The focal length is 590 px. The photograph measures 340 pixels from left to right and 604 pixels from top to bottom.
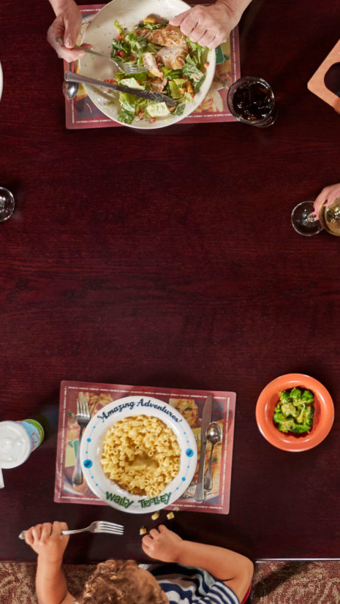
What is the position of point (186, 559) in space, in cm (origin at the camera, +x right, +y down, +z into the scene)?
(4, 69, 163)

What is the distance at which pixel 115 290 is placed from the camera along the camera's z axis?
161 cm

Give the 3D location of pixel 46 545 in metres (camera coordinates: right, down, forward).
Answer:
(-0.32, 0.63, 1.57)

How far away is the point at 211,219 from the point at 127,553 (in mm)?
920

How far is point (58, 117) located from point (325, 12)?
30.6 inches

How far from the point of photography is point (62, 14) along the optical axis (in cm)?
150

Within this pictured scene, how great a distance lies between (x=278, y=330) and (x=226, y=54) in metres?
0.76

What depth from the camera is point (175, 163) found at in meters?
1.59

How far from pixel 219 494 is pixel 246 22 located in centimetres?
127

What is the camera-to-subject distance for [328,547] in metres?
1.60

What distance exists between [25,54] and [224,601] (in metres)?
1.65

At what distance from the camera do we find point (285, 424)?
1579mm

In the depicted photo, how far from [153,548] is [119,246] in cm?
80

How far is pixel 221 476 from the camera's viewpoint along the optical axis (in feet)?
5.26

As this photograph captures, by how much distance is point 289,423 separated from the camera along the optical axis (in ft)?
5.18

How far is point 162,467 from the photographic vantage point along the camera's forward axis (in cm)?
159

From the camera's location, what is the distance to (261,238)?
62.6 inches

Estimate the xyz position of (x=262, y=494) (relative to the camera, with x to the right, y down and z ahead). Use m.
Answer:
(0.25, 0.51, 1.60)

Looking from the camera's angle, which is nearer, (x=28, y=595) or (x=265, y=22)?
(x=265, y=22)

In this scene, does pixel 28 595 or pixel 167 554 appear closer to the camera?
pixel 167 554
